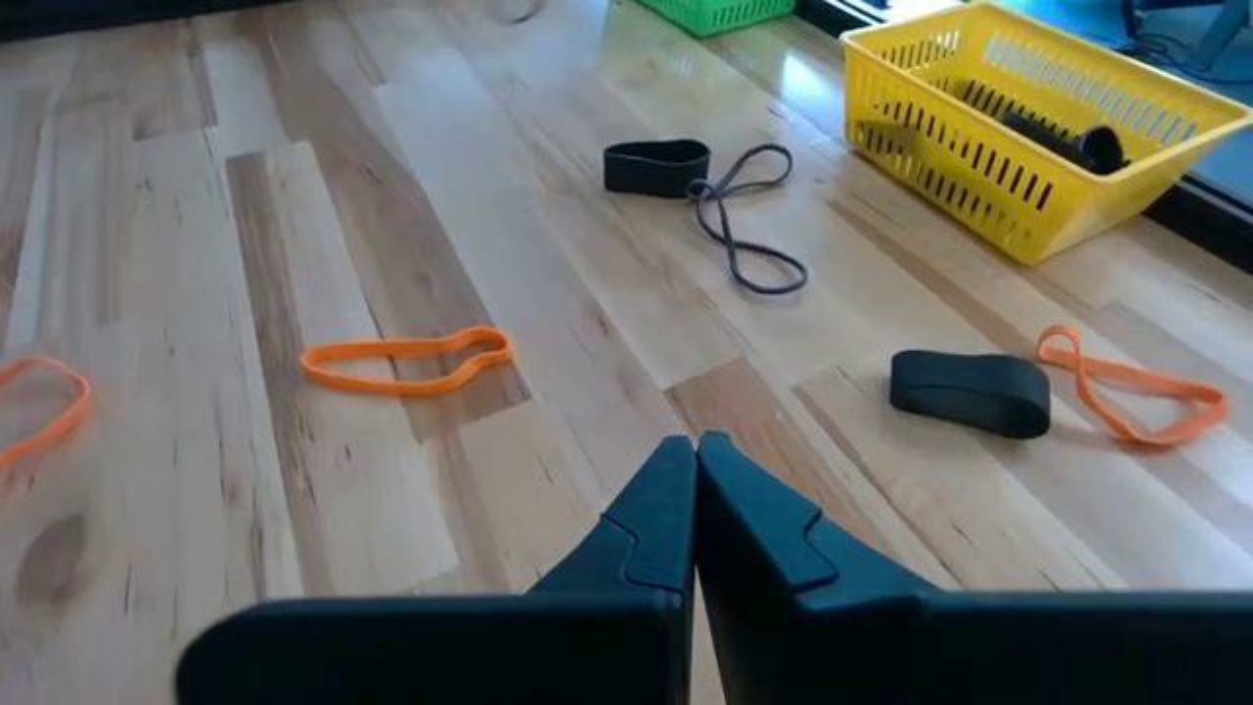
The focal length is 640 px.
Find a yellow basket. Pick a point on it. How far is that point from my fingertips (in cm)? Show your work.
Where the fingertips would meet: pixel (700, 460), depth: about 10.9 cm
Yellow basket: pixel (954, 67), depth: about 37.3 cm
Forward = object depth - fingertip depth = 37.3 - 10.9 = 26.4 cm
Right of the fingertips: about 17.6 cm
Down from the fingertips: about -18.6 cm
Straight-line distance = sqrt(forward^2 + right^2 + down^2) = sqrt(26.4^2 + 17.6^2 + (-18.6)^2) = 36.8 cm
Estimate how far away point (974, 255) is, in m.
0.30
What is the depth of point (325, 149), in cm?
34.8
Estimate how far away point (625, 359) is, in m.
0.25
